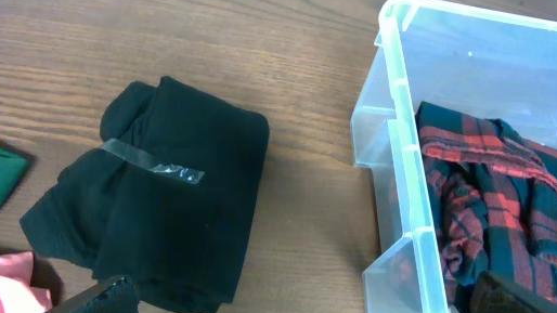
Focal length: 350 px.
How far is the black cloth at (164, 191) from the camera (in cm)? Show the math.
Actual size: about 13.6 cm
Endpoints: (80, 157), (250, 227)
Size in the image = sqrt((250 - 80)^2 + (227 - 157)^2) = 184 px
Distance = focal length * actual size / size in the image = 350 * 13.6 / 184 = 25.9 cm
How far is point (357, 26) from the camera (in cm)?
44.7
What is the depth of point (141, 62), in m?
0.361
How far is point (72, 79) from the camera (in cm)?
33.7
